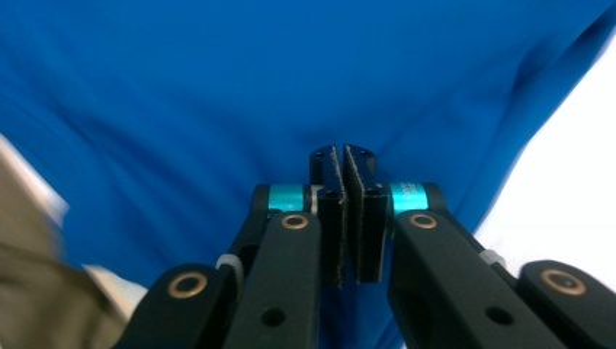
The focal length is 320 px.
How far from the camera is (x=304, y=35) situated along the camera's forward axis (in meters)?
0.141

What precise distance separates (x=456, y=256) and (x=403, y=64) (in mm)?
96

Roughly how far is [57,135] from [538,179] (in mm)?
220

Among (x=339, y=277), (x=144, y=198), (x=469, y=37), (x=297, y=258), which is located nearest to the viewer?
(x=297, y=258)

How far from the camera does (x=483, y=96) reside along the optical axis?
0.128 meters

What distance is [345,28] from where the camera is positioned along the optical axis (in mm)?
139

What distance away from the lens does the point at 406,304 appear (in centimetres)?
7.3

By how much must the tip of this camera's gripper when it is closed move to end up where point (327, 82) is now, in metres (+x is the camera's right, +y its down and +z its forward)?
(0.000, -0.049, 0.025)

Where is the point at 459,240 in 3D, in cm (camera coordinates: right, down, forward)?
(3.2, 1.4, 6.6)

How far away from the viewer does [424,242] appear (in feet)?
0.218

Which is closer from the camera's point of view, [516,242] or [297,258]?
[297,258]

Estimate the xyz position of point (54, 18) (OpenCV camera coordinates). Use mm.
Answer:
(-129, -81, 161)

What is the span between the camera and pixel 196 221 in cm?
15.0

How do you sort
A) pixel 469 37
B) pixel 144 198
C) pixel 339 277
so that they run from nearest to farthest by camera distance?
pixel 339 277 → pixel 469 37 → pixel 144 198

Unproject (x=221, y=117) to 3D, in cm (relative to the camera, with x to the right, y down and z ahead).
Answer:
(-3.9, -2.6, 14.3)

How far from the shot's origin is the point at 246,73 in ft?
0.467

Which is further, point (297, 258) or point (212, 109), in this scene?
point (212, 109)

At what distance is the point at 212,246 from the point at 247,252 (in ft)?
0.275

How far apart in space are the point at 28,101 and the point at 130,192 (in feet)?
0.224

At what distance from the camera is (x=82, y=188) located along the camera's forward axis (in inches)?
5.80

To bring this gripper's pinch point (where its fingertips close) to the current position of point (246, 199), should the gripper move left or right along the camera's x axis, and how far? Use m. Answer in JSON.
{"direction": "left", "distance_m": 0.037}

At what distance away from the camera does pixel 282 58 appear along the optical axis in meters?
0.141

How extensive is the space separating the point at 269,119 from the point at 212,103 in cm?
2.7

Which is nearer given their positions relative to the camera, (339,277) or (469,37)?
(339,277)

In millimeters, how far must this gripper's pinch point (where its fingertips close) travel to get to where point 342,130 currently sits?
40

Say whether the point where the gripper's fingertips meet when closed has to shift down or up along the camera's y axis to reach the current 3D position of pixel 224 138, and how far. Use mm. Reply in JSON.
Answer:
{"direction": "up", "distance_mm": 25}

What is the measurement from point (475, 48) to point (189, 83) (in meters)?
0.124
